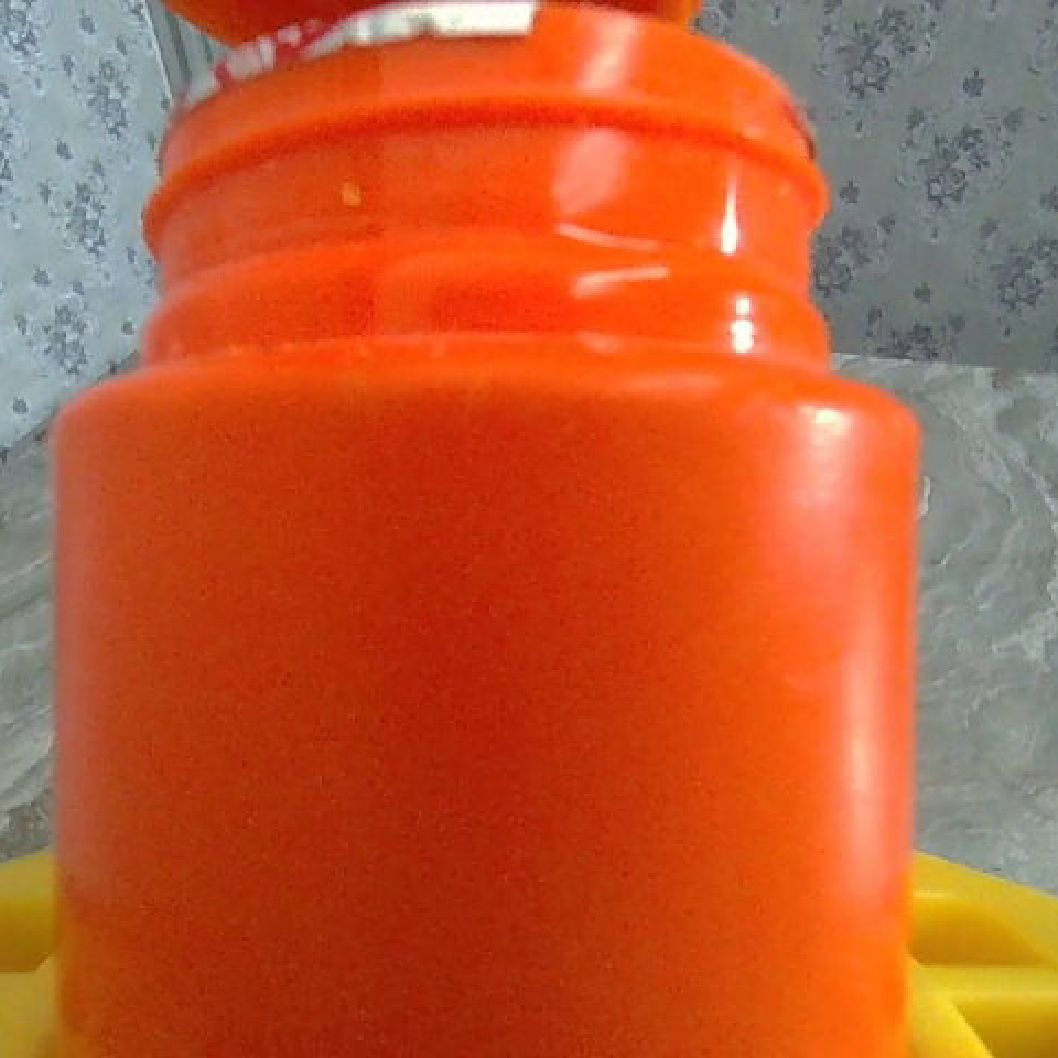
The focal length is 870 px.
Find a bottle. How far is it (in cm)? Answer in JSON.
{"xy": [486, 519], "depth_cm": 4.5}
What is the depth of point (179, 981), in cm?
5.0
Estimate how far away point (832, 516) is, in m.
0.049
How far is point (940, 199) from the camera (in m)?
0.547
